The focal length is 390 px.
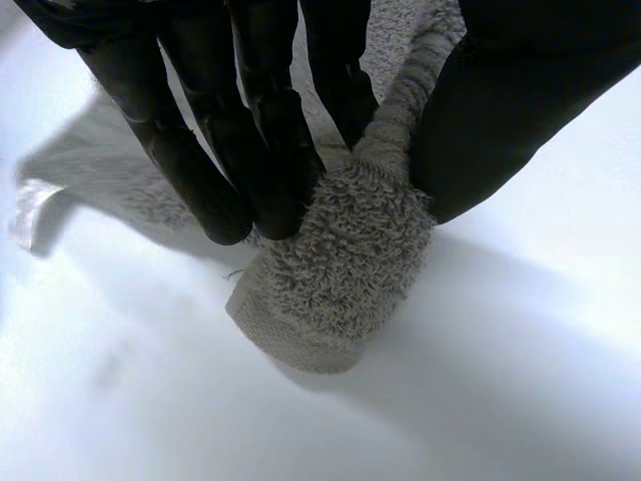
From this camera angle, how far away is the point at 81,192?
1.120ft
